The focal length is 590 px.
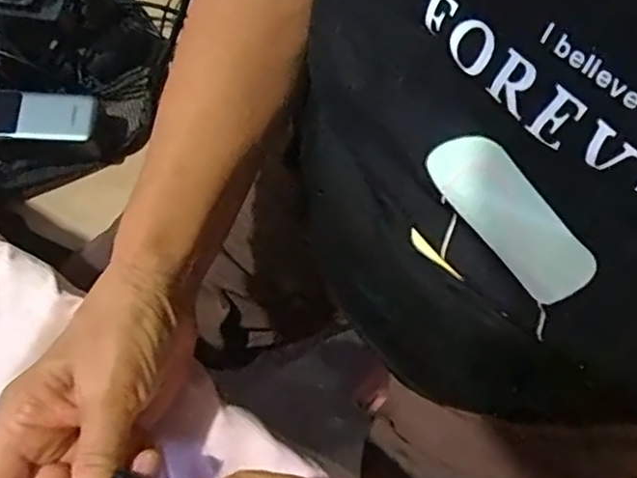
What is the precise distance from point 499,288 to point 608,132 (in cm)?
10.3

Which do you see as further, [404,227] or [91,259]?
[91,259]

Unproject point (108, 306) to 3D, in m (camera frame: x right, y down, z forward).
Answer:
(-0.099, 0.031, 0.277)

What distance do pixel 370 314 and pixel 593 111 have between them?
0.827ft

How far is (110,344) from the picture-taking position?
0.27 meters

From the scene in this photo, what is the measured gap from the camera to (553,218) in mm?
231

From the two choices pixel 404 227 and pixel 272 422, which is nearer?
pixel 404 227

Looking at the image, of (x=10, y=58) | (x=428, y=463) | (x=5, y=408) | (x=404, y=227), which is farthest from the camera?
(x=10, y=58)

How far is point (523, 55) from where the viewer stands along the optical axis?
0.667 feet

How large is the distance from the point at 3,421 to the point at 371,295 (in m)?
0.24

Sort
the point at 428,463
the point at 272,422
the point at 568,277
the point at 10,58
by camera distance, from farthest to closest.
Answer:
the point at 272,422 > the point at 10,58 > the point at 428,463 > the point at 568,277

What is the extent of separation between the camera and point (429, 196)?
0.28 meters

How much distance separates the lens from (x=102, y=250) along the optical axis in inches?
20.23

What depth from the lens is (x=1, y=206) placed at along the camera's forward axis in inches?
22.81

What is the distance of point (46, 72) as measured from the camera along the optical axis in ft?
1.93

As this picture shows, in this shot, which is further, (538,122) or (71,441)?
(71,441)

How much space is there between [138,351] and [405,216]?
5.59 inches

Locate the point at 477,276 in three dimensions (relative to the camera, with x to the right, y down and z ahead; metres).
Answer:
(0.074, 0.017, 0.282)

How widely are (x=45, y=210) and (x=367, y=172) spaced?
43.1 centimetres

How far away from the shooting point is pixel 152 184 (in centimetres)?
30.8

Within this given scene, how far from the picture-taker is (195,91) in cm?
32.1

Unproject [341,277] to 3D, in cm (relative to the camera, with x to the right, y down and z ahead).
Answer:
(1.6, 2.6, 42.1)

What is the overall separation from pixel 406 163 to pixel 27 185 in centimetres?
45.9
